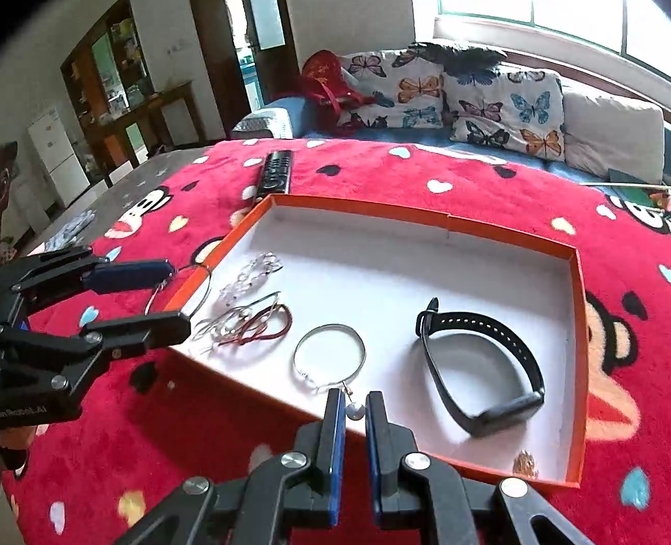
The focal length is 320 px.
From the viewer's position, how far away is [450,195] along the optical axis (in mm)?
335

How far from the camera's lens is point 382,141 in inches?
52.81

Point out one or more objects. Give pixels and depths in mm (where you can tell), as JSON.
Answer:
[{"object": "silver bangle", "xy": [329, 354]}, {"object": "orange tray", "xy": [577, 320], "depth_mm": 172}]

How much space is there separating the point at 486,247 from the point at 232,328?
22.1 cm

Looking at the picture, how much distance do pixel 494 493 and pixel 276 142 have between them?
23.32 inches

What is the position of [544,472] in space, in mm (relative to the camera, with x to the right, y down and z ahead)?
(118, 109, 122)

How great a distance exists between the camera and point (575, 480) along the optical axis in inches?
3.74

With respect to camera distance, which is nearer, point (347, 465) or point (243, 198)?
point (347, 465)

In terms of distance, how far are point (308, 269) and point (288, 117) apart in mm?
1302

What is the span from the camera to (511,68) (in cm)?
114.5

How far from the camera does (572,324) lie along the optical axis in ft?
0.584

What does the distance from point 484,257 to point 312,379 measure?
173 millimetres

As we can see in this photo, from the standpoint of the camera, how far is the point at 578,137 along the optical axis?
107.5 cm

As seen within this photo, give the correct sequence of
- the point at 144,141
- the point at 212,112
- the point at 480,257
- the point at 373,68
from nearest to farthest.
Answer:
the point at 480,257
the point at 373,68
the point at 212,112
the point at 144,141

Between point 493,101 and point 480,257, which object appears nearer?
point 480,257

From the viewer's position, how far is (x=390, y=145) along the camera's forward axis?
45.3cm

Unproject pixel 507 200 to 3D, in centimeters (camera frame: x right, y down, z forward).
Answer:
(19.4, -8.9, 31.8)

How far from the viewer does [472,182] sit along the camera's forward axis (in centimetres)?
35.2
